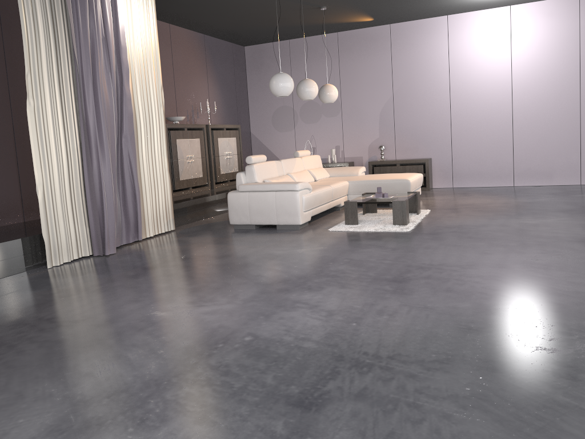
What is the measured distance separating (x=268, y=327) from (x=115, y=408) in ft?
3.13

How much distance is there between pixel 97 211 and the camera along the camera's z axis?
15.9ft

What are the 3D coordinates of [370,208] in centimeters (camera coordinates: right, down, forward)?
(101, 19, 655)

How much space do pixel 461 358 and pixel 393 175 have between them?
5.31 meters

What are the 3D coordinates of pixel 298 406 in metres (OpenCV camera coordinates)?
(0.02, 0.79, 1.90)

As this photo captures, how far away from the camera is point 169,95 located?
806cm

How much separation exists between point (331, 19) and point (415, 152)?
2808 millimetres

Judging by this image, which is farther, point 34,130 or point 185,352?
point 34,130

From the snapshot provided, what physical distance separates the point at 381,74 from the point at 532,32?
8.32ft

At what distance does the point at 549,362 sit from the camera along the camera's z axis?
212 cm

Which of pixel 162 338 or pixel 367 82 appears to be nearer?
pixel 162 338

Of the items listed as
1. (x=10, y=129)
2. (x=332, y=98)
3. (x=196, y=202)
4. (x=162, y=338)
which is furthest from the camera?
(x=332, y=98)

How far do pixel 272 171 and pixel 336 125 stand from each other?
3572 millimetres

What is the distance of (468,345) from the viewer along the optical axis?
234 cm

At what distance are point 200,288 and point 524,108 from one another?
697 centimetres

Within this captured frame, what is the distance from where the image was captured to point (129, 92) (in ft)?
17.5

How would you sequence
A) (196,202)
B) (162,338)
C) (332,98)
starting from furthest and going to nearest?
(332,98) > (196,202) > (162,338)

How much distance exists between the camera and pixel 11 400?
6.86 feet

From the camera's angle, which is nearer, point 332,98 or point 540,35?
point 332,98

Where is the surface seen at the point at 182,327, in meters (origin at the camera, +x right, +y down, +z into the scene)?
(-0.61, 0.74, 2.82)

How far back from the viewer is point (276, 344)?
8.19ft

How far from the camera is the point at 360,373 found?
2.13 metres

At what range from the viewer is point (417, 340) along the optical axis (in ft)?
7.97
